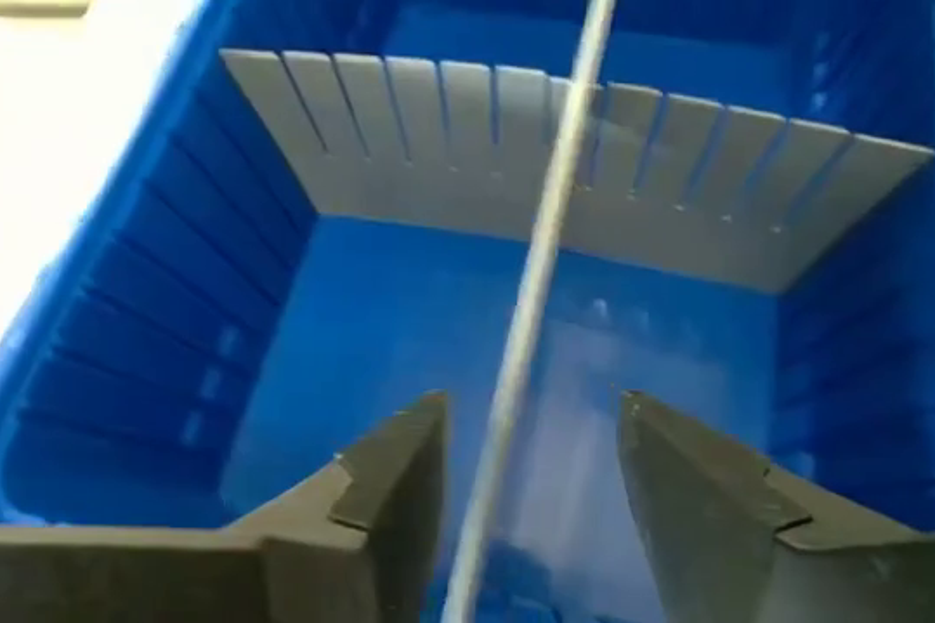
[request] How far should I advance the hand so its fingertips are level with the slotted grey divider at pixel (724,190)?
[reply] Close to 24 centimeters.
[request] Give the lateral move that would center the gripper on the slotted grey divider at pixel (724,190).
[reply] 13 centimeters right, approximately.
